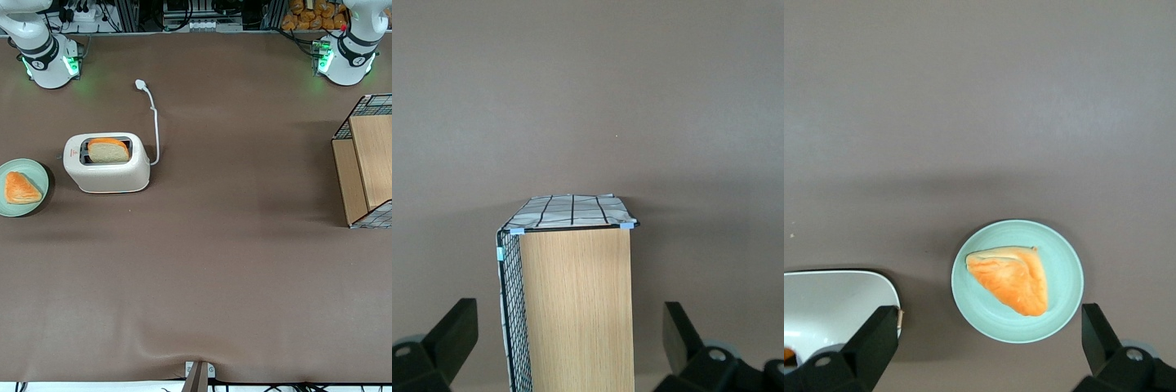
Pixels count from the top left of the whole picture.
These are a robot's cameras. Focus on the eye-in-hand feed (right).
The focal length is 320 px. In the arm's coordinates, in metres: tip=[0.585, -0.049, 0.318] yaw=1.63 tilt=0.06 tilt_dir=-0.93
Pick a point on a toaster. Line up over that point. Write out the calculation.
Toaster: pixel (826, 306)
Going straight down, the gripper lands at: (1017, 196)
Error right in the picture ≈ -0.238 m
Error up in the picture ≈ -0.116 m
Picture right, in the arm's axes = (cos(yaw), sin(yaw)) = (cos(1.63), sin(1.63)) = (-0.059, 0.998)
Picture up, in the arm's axes = (-sin(yaw), cos(yaw)) = (-0.998, -0.059)
Move = error right × picture right + error up × picture up = -0.238 × (-0.059, 0.998) + (-0.116) × (-0.998, -0.059) = (0.130, -0.231) m
New position = tip + move = (0.585, -0.049) + (0.130, -0.231) = (0.715, -0.280) m
Distance to move = √(0.130² + (-0.231)²) = 0.265 m
Lined up before moving (within 0.02 m)? 0.265 ≥ 0.02, so no
